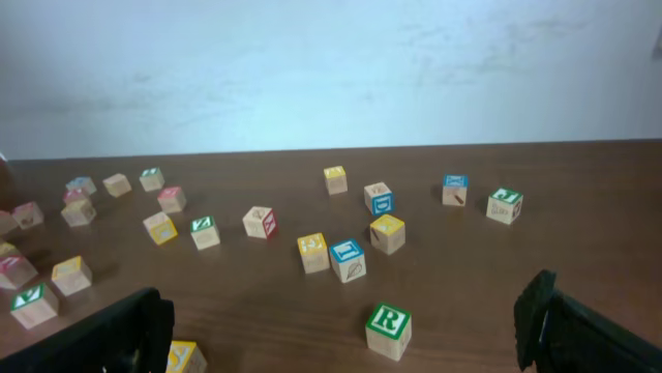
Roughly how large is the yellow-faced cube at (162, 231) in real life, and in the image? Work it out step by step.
True span ≈ 4.1 cm
Opposite edges: (154, 215), (167, 241)
Span in pixels = √((167 - 154)² + (241 - 215)²) = 29 px
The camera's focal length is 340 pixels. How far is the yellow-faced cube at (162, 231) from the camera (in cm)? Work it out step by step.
Distance = focal length · true span / span in pixels = 340 · 4.1 / 29 = 48.1 cm
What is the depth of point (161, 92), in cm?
68.8
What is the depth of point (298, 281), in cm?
38.1
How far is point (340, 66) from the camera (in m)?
0.589
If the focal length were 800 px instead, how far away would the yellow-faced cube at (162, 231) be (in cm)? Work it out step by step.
Distance = focal length · true span / span in pixels = 800 · 4.1 / 29 = 113.1 cm
